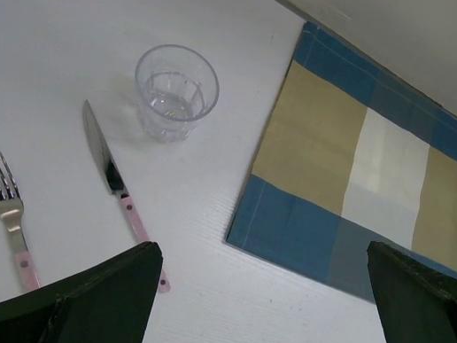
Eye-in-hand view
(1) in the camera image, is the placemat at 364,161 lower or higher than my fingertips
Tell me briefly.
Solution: The placemat at 364,161 is higher in the camera image.
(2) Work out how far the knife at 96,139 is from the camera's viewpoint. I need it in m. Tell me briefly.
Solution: Looks like 0.388 metres.
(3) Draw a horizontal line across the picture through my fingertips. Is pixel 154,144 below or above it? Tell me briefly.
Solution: Pixel 154,144 appears above the fingertips in the picture.
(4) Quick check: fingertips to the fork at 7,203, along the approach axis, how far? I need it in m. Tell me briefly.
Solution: 0.141 metres along the approach axis.
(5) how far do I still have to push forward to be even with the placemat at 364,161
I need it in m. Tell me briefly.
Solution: Estimated 0.311 metres.
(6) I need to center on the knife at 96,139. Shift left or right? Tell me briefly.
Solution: The answer is left.
